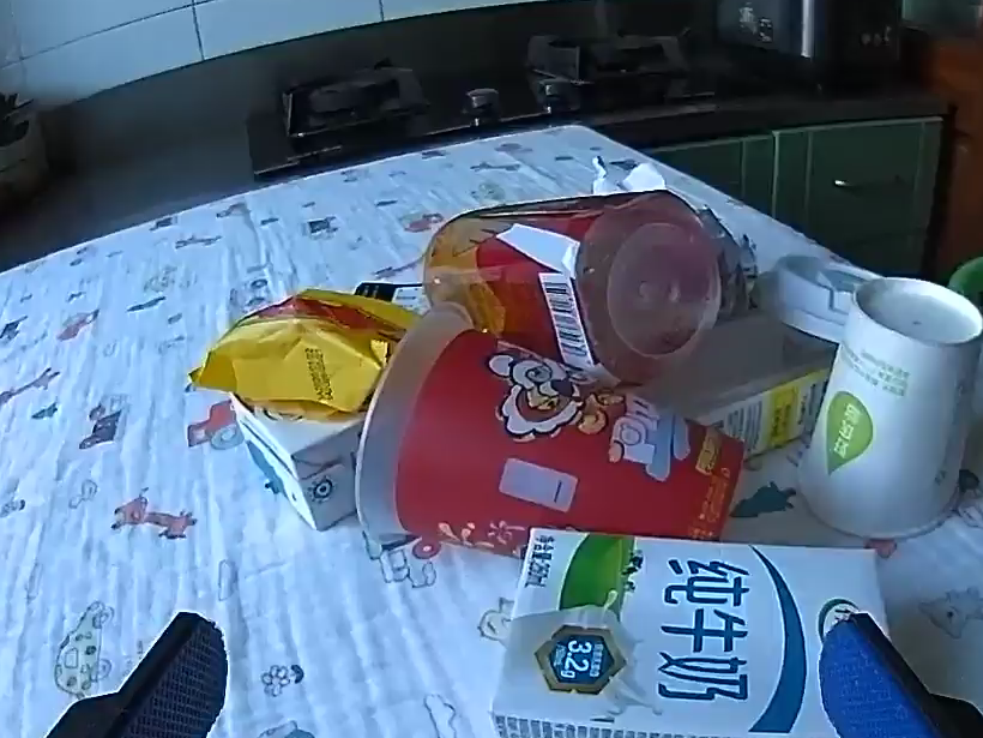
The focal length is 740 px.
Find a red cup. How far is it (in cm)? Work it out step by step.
Position in the image: (488, 442)
Endpoints: (371, 403), (657, 535)
Apparent size = √((657 − 371)² + (535 − 403)²) = 315 px
Physical size ≈ 9.8 cm
Depth = focal length × physical size ÷ apparent size = 740 × 9.8 ÷ 315 = 23.0 cm
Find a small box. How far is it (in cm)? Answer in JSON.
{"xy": [308, 463], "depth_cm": 27.8}
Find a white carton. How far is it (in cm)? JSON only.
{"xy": [653, 664], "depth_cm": 18.4}
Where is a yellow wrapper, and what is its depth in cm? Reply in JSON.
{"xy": [308, 355], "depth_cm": 27.1}
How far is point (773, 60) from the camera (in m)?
1.06
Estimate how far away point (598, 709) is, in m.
0.17
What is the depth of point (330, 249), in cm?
55.0
